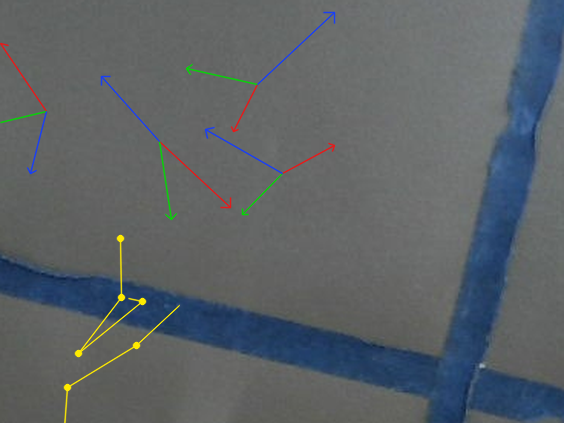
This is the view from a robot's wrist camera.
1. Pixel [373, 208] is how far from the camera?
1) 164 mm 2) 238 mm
1
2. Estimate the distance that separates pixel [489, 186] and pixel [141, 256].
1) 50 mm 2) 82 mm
2
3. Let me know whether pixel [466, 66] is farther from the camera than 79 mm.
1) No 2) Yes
2
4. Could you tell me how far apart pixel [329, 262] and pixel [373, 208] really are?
16 mm.
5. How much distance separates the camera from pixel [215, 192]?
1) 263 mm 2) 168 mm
2
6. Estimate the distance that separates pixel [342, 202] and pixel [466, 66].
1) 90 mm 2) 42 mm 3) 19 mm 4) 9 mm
2
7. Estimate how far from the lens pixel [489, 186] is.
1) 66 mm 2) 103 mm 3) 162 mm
3
